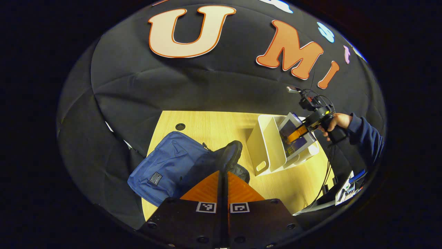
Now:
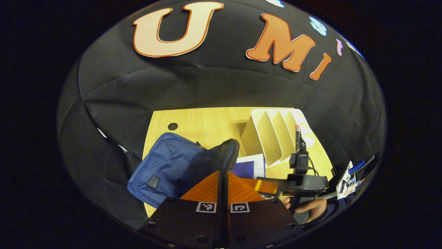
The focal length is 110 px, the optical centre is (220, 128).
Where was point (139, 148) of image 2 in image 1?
[144, 145]
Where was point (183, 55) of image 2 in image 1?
[196, 58]
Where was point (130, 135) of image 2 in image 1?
[137, 131]
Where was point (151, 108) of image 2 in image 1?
[160, 107]
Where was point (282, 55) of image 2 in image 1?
[291, 62]
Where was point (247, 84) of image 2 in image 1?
[256, 90]
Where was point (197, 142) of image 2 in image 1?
[203, 143]
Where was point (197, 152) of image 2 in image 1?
[203, 153]
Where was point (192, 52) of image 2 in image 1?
[204, 55]
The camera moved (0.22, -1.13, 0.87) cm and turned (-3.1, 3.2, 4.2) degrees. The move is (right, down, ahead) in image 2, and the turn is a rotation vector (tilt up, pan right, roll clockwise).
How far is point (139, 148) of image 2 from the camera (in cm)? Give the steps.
Same point in image 1: (144, 145)
Lens distortion: too large to triangulate
Depth by eye ≈ 69.7 cm
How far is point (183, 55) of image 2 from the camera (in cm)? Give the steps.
Same point in image 1: (196, 58)
Lens distortion: too large to triangulate
Depth by eye ≈ 32.2 cm
